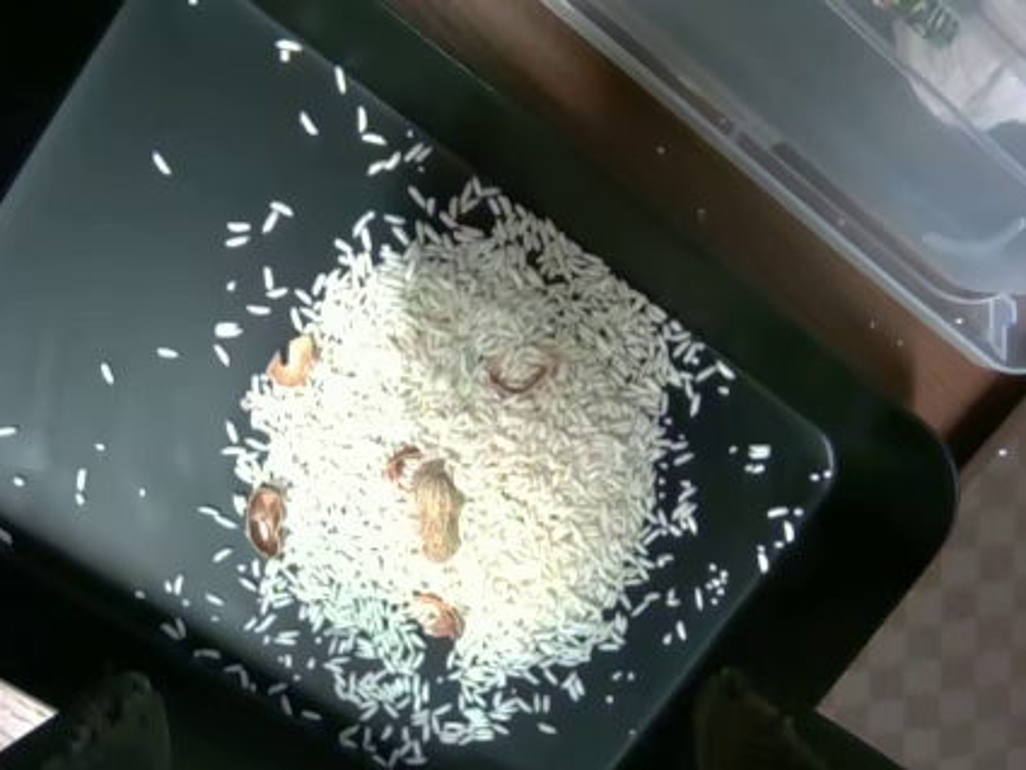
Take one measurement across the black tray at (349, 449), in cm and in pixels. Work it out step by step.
True span ≈ 18.9 cm
Opposite edges: (177, 742), (539, 129)
Span in the image = √((539 - 177)² + (742 - 129)²) = 712 px
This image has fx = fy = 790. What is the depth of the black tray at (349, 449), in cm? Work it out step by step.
Distance = focal length · true span / span in the image = 790 · 18.9 / 712 = 21.0 cm
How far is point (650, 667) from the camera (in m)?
0.25
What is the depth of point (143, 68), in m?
0.21
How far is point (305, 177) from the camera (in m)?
0.21
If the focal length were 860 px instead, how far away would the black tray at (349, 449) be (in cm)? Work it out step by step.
Distance = focal length · true span / span in the image = 860 · 18.9 / 712 = 22.8 cm
